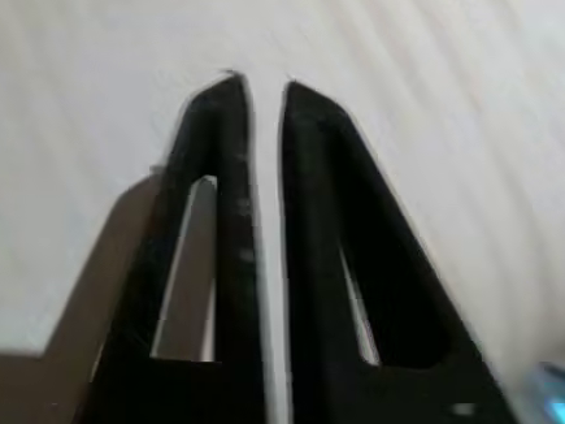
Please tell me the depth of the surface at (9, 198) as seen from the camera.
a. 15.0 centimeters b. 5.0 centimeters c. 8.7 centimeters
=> a. 15.0 centimeters
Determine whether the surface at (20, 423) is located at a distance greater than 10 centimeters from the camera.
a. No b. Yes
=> b. Yes
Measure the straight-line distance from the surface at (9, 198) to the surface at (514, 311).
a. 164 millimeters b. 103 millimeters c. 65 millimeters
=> b. 103 millimeters
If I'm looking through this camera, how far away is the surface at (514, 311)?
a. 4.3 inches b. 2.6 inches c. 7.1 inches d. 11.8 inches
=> c. 7.1 inches
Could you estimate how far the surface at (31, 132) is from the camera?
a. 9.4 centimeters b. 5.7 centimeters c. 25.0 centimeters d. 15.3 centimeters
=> d. 15.3 centimeters
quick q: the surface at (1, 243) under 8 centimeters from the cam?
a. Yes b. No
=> b. No
